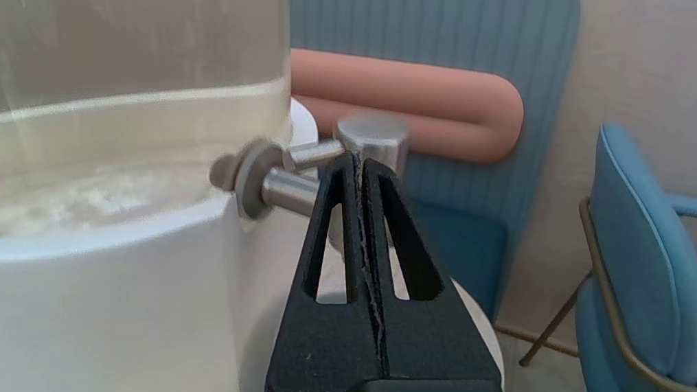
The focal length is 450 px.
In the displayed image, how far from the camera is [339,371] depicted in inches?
2.89

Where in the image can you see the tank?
(80, 37)

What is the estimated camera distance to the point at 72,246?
15.2 cm

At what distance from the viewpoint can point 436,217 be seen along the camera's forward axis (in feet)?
4.099

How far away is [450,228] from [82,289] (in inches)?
43.81

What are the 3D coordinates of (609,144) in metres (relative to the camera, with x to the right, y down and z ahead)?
(0.439, -0.087, 0.785)

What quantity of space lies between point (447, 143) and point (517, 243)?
36.0 cm

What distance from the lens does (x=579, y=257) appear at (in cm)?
123.5

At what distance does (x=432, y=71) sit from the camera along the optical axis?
43.39 inches

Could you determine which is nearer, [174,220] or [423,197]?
[174,220]

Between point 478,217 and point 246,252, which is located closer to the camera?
point 246,252

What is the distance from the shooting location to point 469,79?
107.8cm

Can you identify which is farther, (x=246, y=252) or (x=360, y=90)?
(x=360, y=90)

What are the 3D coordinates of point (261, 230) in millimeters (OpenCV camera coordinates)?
(-41, 16, 208)

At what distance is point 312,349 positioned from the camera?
0.251ft

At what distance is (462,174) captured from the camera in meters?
1.216

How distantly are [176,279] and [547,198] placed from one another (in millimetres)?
1162

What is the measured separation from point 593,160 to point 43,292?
1.179 metres
